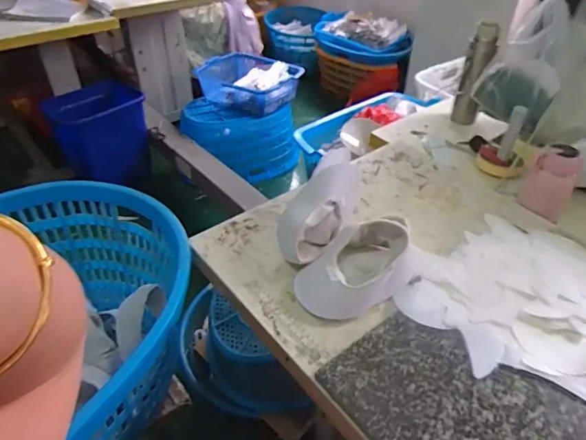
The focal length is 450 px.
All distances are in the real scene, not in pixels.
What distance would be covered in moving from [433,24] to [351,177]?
1702 mm

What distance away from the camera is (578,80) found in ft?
2.966

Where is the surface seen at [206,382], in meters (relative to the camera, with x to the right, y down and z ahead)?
(-0.257, 0.485, 1.342)

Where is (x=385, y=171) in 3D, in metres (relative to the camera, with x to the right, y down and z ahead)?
(0.189, -0.099, 0.920)

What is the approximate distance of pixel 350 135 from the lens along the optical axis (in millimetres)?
1216

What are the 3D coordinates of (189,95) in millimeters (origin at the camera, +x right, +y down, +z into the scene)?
(-576, -695, 2505)

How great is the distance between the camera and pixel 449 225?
0.792 metres

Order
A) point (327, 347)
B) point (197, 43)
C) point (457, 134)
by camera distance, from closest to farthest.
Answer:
1. point (327, 347)
2. point (457, 134)
3. point (197, 43)

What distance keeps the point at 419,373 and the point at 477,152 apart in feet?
1.973

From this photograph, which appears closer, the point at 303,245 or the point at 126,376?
the point at 126,376

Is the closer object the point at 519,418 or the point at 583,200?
the point at 519,418

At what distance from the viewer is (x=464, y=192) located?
863 mm

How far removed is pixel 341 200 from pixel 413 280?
0.164m

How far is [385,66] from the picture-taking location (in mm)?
2704

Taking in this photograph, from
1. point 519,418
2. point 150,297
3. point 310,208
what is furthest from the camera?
point 150,297

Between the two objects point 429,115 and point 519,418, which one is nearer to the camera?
point 519,418

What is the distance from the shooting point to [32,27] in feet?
5.347

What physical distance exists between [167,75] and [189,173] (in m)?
0.714

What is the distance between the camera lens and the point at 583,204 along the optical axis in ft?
2.911

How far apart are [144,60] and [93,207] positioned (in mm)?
1634

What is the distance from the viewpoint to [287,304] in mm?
652

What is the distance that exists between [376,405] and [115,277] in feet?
2.107

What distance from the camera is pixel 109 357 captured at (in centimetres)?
74.7
